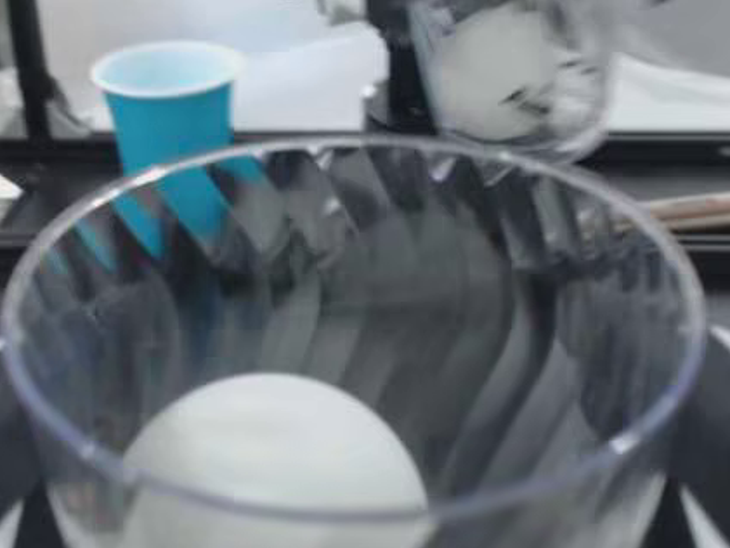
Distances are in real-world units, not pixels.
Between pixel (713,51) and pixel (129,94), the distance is 548mm.
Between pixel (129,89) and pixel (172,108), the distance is 27mm.
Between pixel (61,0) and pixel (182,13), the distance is 107mm.
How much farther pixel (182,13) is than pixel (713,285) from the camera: 278mm.
